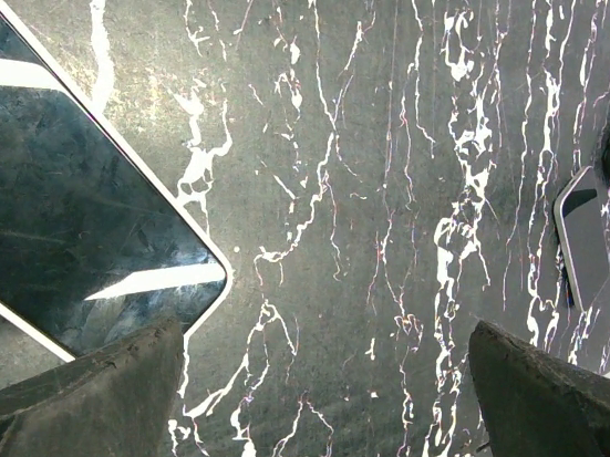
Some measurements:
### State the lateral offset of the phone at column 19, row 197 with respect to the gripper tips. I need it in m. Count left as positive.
+0.107

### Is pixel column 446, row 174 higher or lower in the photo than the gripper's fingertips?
Higher.

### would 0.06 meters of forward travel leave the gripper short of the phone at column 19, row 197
No.

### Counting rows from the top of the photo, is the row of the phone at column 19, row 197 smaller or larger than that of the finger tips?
Smaller.

